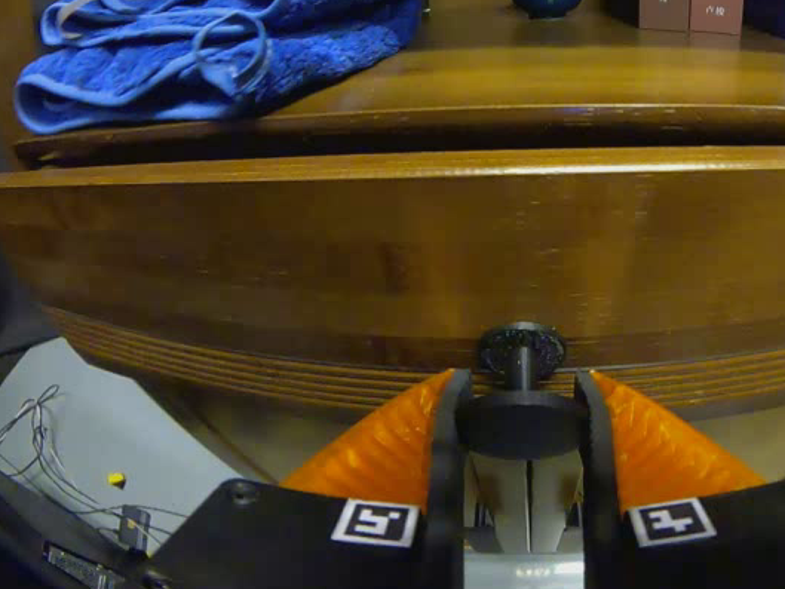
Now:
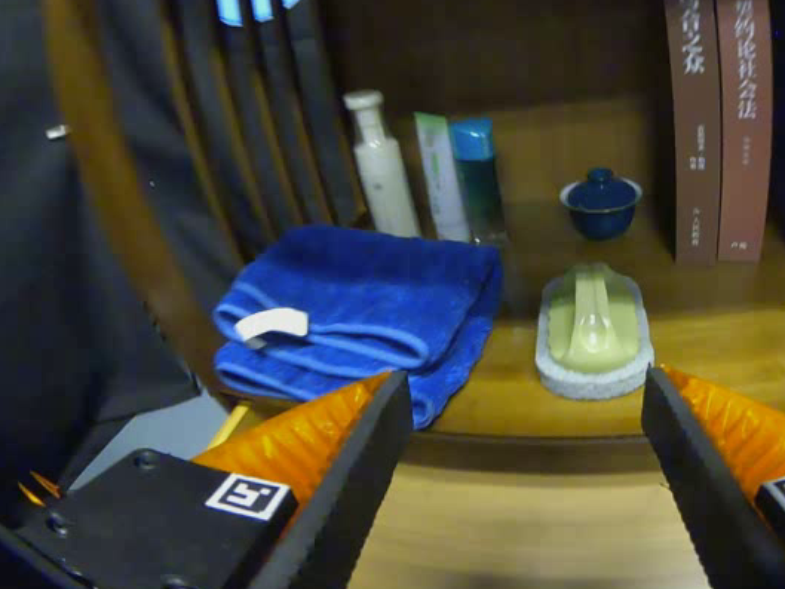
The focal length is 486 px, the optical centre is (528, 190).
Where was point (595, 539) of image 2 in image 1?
hidden
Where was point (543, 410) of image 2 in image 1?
[463, 90]
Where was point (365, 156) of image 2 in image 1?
out of view
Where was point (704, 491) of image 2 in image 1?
on the gripper
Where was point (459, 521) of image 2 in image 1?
hidden
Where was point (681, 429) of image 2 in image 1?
on the gripper
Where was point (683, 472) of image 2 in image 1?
on the gripper
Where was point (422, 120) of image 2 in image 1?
out of view
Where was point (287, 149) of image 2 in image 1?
out of view
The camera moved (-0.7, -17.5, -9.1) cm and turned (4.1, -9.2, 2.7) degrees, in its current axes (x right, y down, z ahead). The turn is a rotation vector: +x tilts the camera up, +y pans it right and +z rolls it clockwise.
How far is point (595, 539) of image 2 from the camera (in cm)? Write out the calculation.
Match in image 1: hidden, so can't triangulate
Depth by eye ≈ 25.4 cm
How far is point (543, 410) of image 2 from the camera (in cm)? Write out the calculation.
Match in image 1: (463, 90)
Lens distortion: too large to triangulate
Depth by eye ≈ 25.9 cm
